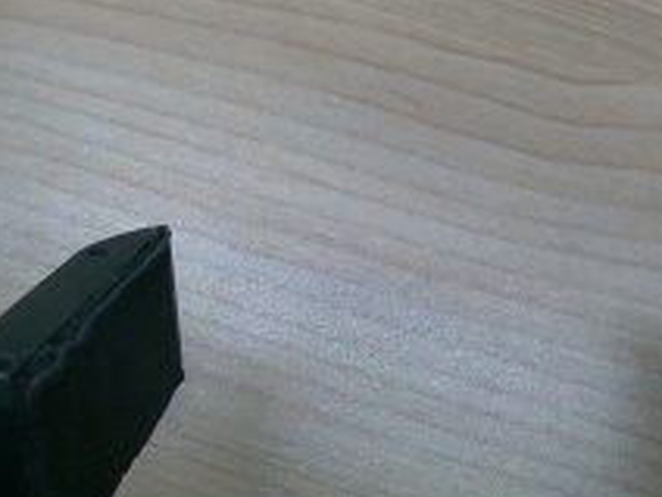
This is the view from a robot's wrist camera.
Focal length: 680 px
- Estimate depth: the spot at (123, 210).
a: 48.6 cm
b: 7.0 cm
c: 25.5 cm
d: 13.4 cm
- d
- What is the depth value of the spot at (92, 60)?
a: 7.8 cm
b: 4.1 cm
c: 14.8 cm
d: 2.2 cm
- c
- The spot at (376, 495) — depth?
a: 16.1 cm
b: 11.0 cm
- b
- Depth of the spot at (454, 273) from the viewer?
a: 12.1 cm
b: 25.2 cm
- a
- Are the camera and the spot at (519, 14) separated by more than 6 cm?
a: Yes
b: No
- a
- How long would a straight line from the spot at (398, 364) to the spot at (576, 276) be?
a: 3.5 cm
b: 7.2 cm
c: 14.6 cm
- a
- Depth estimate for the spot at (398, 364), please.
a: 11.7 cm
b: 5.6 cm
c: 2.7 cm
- a
